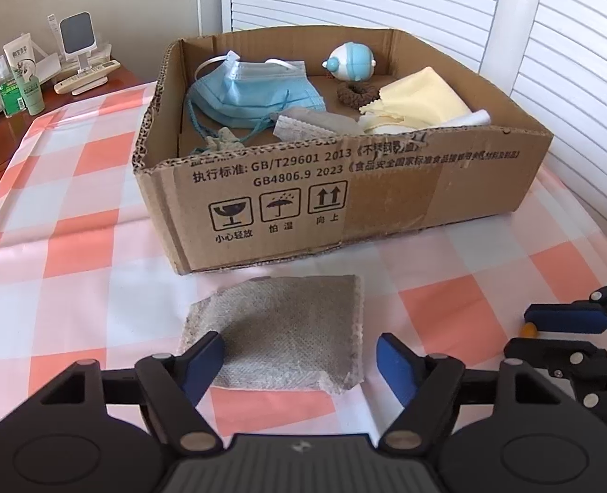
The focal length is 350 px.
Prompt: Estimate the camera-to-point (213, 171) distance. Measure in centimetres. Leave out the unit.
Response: 14.4

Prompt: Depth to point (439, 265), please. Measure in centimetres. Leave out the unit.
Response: 20.9

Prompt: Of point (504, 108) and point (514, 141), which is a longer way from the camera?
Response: point (504, 108)

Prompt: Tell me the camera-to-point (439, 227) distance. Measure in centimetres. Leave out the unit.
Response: 23.0

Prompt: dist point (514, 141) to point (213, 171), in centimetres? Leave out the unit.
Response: 17.3

